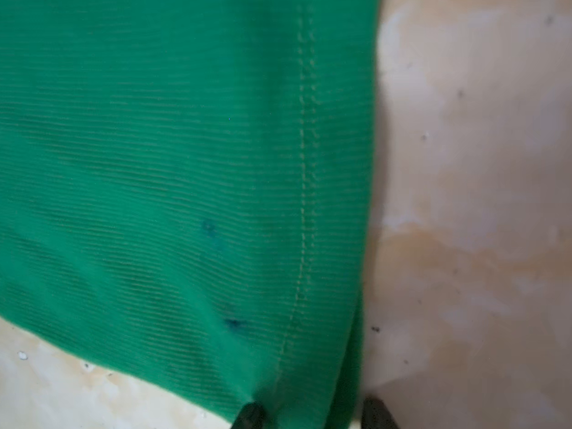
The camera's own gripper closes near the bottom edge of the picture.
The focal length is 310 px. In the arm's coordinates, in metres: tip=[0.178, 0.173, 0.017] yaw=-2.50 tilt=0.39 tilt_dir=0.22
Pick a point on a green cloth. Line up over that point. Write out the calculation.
Green cloth: at (119, 140)
Where the gripper would land: (307, 427)
Error right in the image: about -0.051 m
Error up in the image: about 0.078 m
Image right, in the arm's axes = (cos(yaw), sin(yaw)) = (cos(-2.50), sin(-2.50)) = (-0.801, -0.598)
Image up, in the arm's axes = (-sin(yaw), cos(yaw)) = (0.598, -0.801)
Move = error right * image right + error up * image up = -0.051 * (-0.801, -0.598) + 0.078 * (0.598, -0.801) = (0.087, -0.032) m
Target = tip + move = (0.178, 0.173) + (0.087, -0.032) = (0.265, 0.141) m
Distance to move = sqrt(0.087^2 + (-0.032)^2) = 0.093 m
Lined up already (within 0.02 m)? 0.093 >= 0.02, so no
